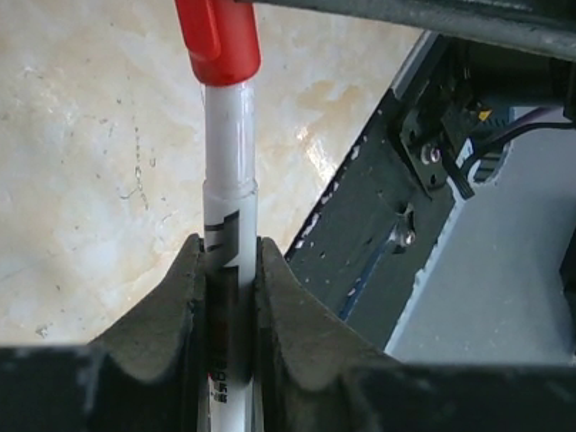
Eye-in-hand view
[INFO] point (97, 151) camera distance: 8 inches
[INFO] camera proximity point (288, 369) vs point (49, 418): point (49, 418)
[INFO] camera range to point (516, 231): 20 inches
[INFO] camera depth of point (541, 331): 23 inches
[INFO] straight-line distance point (516, 231) to point (541, 331): 6 inches
[INFO] depth of point (227, 39): 3 inches
